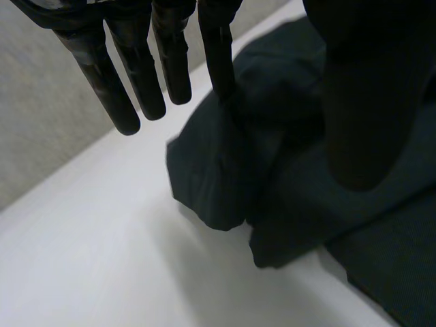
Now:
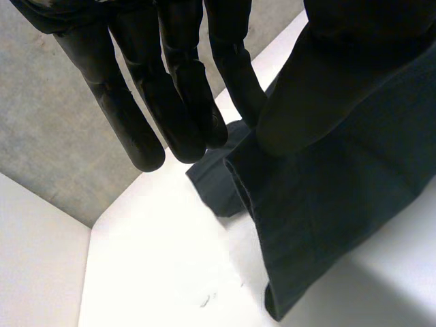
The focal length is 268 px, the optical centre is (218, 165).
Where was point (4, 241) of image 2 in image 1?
out of view
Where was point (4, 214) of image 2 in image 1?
out of view
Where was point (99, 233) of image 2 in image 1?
out of view
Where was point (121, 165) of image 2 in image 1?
[38, 149]
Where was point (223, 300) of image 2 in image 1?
out of view
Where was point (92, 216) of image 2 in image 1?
out of view
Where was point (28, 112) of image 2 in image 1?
out of view
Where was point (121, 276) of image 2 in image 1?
out of view
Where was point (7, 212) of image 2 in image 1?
out of view
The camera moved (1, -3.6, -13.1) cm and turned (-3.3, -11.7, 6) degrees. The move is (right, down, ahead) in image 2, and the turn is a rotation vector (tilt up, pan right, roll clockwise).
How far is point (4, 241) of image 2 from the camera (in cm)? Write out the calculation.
Match in image 1: out of view, so can't triangulate
Estimated depth: about 51.1 cm
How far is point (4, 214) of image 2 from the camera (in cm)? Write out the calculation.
Match in image 1: out of view, so can't triangulate
Estimated depth: about 57.6 cm
